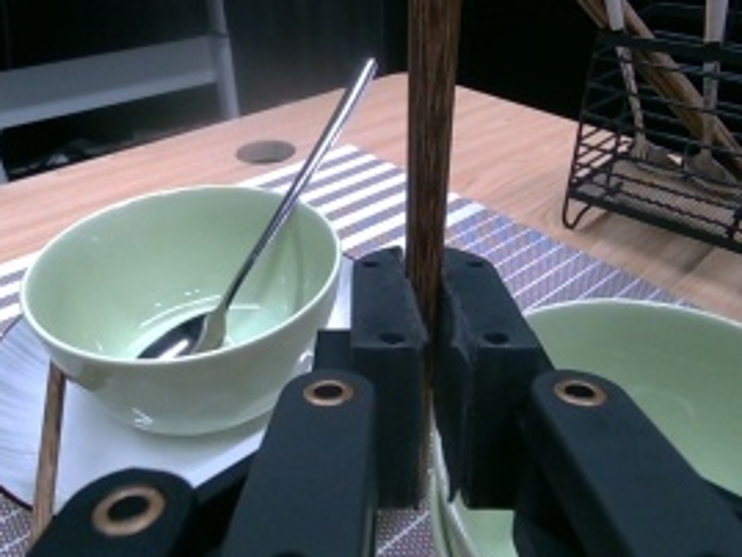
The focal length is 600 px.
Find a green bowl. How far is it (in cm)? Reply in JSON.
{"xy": [136, 268], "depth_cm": 27.5}
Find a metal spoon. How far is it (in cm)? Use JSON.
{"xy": [194, 337], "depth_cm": 24.9}
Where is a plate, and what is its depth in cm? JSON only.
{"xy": [108, 448], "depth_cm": 24.2}
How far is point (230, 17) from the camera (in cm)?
210.2
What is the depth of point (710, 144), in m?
0.336
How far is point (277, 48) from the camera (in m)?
2.244
